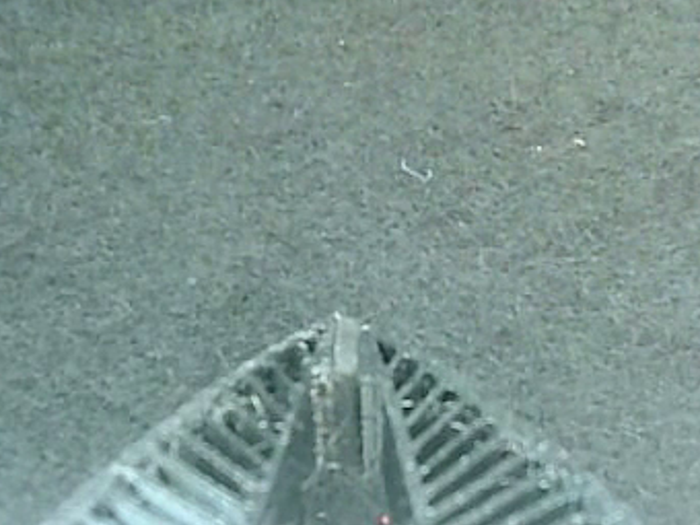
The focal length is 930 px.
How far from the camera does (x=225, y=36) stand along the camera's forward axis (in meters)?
0.154

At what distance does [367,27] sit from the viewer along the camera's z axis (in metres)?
0.151

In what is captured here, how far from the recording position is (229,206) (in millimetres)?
153

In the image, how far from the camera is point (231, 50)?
0.153m

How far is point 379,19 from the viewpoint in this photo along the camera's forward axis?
5.95 inches

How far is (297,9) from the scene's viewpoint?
0.152m

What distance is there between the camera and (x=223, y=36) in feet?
0.504
